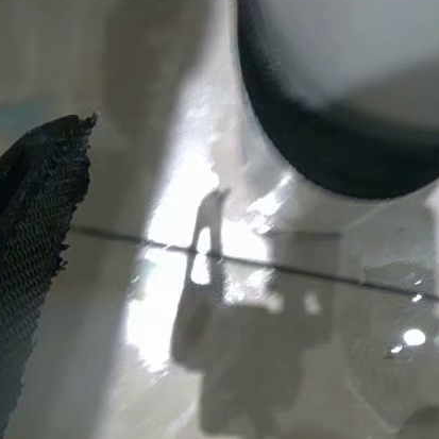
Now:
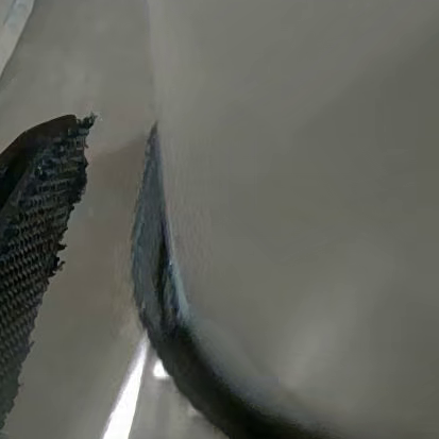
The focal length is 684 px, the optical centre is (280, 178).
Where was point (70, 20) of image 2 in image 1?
out of view
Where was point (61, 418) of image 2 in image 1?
[110, 201]
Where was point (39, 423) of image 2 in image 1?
[93, 207]
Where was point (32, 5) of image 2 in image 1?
out of view
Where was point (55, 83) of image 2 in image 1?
out of view
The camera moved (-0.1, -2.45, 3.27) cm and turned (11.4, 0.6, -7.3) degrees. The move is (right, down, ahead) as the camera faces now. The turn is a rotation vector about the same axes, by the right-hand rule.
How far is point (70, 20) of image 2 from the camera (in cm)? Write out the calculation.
Match in image 1: out of view, so can't triangulate
Estimated depth ≈ 24.8 cm
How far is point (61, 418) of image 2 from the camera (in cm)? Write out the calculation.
Match in image 1: (110, 201)
Lens distortion: small
With the camera's turn undone = (110, 201) rotated by (-11.4, -0.6, 7.3) degrees = (88, 317)
Parallax in y = 317 − 418 = -101 px
Pixels from centre = 317 − 178 = 139 px
Depth = (focal length × move down − pixels from centre × move ahead) / parallax = (684 × (-2.45) − 139 × 3.27) / (-101) = (-1675.8 − 454.53) / (-101) = -2130.33 / (-101) = 21.1 cm
